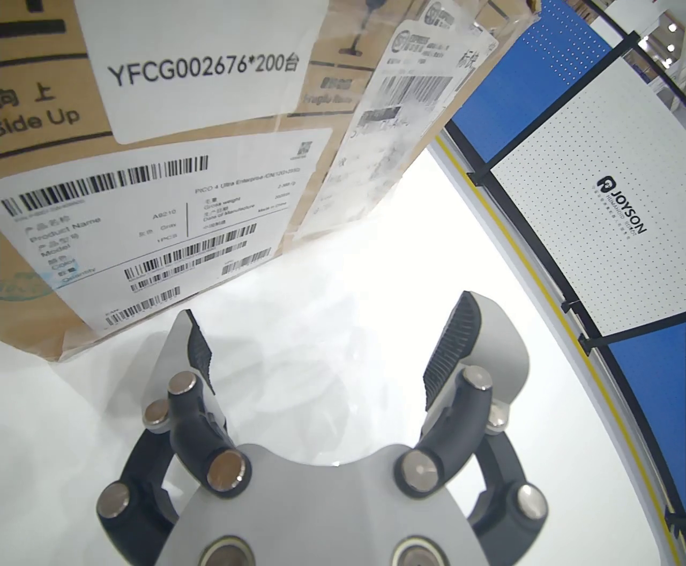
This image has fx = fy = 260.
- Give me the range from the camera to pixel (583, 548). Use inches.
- Roughly 7.5 inches
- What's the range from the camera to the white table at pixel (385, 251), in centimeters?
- Roughly 23.2 centimeters
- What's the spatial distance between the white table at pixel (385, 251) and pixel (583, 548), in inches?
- Roughly 11.9 inches
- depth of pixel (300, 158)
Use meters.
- Roughly 0.100 meters
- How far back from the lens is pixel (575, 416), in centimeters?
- Roughly 25.2 centimeters
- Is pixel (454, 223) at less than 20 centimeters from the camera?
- Nope
